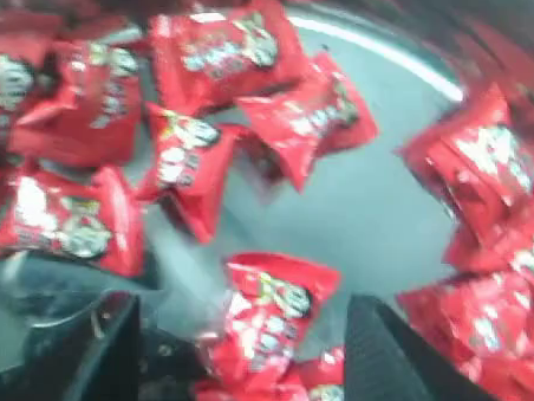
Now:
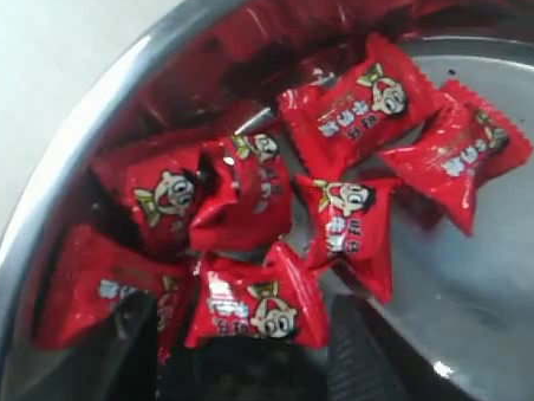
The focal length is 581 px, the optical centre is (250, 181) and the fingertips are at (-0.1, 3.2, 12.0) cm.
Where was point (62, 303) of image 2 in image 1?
out of view
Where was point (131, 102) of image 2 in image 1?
out of view
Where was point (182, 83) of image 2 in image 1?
out of view
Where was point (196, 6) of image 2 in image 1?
out of view
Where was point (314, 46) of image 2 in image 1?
out of view
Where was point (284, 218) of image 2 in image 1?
[124, 142]
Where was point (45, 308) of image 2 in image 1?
out of view
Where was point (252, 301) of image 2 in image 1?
[64, 215]
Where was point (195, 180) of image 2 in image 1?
[35, 76]
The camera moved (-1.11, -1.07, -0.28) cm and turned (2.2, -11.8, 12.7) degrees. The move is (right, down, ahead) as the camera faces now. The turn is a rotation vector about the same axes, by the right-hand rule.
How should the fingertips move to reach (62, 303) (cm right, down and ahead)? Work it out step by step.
Same point in image 1: out of view, so can't triangulate
Depth by eye ≈ 13.8 cm
Right of the camera = (x − centre x) × depth ÷ focal length = (62 − 250) × 13.8 ÷ 581 = -4.5 cm
Down from the camera = (y − centre y) × depth ÷ focal length = (303 − 181) × 13.8 ÷ 581 = 2.9 cm
From the fingertips = (right, down, depth) − fingertips = (-4.5, 2.9, 13.8) − (-0.1, 3.2, 12.0) = (-4.4, -0.3, 1.8) cm
Is that point where the fingertips would close? no
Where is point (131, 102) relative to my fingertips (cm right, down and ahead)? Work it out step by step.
Same point in image 1: out of view, so can't triangulate
Depth by eye ≈ 14.1 cm
Right of the camera = (x − centre x) × depth ÷ focal length = (131 − 250) × 14.1 ÷ 581 = -2.9 cm
Down from the camera = (y − centre y) × depth ÷ focal length = (102 − 181) × 14.1 ÷ 581 = -1.9 cm
From the fingertips = (right, down, depth) − fingertips = (-2.9, -1.9, 14.1) − (-0.1, 3.2, 12.0) = (-2.8, -5.1, 2.1) cm
Is that point where the fingertips would close? no
